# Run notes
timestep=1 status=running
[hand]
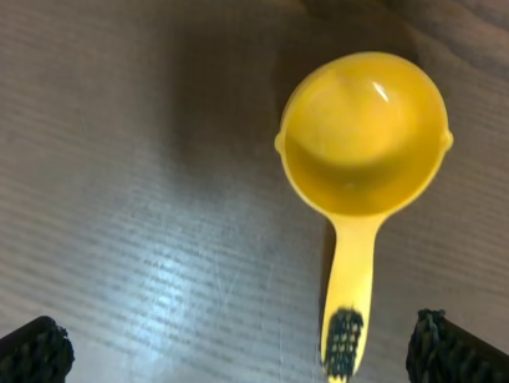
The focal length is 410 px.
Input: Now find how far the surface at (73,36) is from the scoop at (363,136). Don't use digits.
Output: fourteen centimetres
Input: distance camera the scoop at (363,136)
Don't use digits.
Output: nineteen centimetres
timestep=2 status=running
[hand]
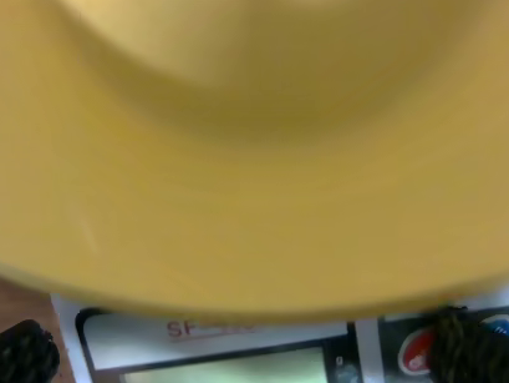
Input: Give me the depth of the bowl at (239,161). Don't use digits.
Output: seven centimetres
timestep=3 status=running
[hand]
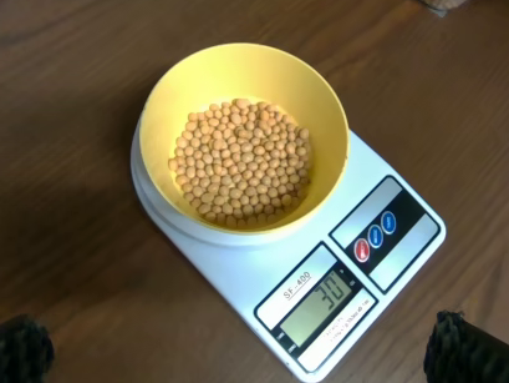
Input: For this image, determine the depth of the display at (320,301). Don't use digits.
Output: twenty-seven centimetres
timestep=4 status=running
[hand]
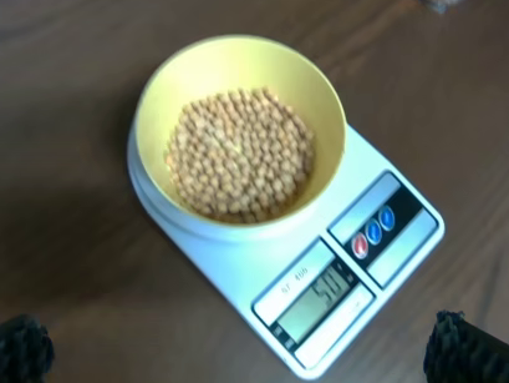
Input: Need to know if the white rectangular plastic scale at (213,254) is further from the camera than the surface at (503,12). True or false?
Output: false
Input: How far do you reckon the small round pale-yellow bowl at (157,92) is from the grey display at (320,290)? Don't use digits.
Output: sixteen centimetres
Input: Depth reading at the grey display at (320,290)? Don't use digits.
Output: twenty-seven centimetres
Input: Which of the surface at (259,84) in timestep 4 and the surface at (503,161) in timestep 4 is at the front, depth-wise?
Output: the surface at (259,84) in timestep 4
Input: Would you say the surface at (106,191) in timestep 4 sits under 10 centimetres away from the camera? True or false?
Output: false
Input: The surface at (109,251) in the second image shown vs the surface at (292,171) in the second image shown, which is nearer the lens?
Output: the surface at (109,251) in the second image shown
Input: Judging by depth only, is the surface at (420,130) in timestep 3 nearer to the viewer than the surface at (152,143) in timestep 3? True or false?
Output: false
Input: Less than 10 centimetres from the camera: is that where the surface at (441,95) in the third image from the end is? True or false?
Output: true
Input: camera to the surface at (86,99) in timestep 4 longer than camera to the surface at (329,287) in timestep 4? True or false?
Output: true
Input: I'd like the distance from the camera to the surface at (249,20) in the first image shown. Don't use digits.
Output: eighteen centimetres
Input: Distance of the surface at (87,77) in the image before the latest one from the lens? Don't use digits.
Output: thirty-three centimetres
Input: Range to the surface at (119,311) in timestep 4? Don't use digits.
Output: twenty-seven centimetres
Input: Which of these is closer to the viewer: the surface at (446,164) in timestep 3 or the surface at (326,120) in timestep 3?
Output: the surface at (326,120) in timestep 3
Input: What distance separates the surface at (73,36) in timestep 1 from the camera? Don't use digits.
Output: eighteen centimetres
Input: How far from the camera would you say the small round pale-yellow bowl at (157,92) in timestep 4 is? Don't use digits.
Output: twenty-five centimetres
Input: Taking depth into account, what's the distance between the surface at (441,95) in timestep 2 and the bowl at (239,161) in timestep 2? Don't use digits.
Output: four centimetres
